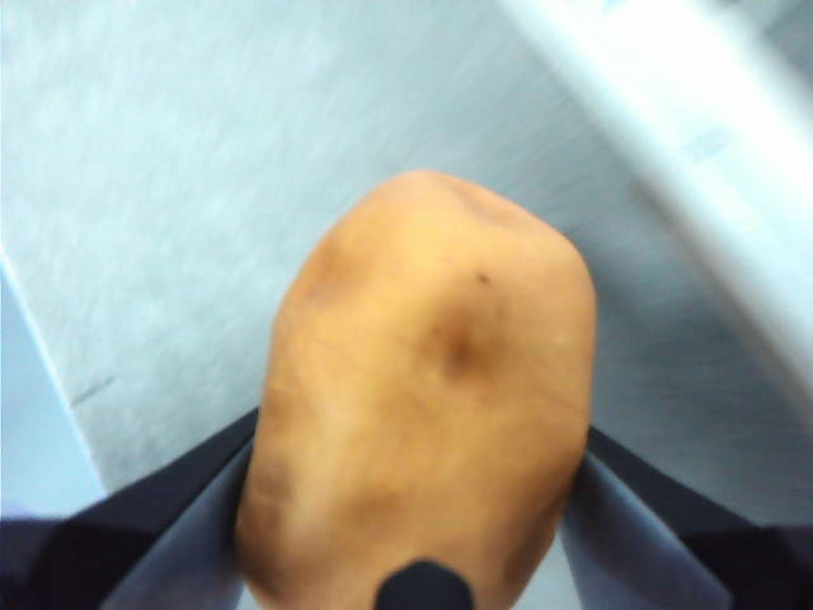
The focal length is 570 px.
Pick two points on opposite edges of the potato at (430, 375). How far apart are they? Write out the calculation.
Actual size ≈ 6.5 cm
Edges: (394, 571), (467, 183)
Size in pixels = √((467 - 394)² + (571 - 183)²) = 395 px
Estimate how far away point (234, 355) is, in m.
0.210
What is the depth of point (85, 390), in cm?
21.6
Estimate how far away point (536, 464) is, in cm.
8.6
